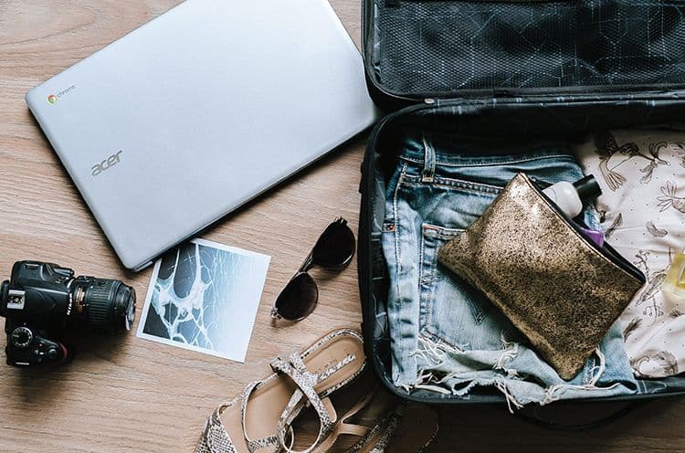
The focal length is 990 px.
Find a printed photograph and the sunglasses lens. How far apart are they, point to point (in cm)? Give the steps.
Printed photograph: at (205, 299), depth ≈ 112.7 cm
Sunglasses lens: at (334, 246), depth ≈ 111.7 cm
Difference in the image plane ≈ 15.9 cm
Depth difference = 112.7 − 111.7 = 1.0 cm
Distance = √(difference in the image plane² + depth difference²) = √(15.9² + 1.0²) = 15.9 cm
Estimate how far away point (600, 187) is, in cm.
110.8
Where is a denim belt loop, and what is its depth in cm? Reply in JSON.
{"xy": [428, 160], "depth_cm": 109.1}
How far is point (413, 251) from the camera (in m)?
1.108
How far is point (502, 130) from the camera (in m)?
1.094
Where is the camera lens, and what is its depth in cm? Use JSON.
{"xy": [104, 302], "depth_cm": 105.8}
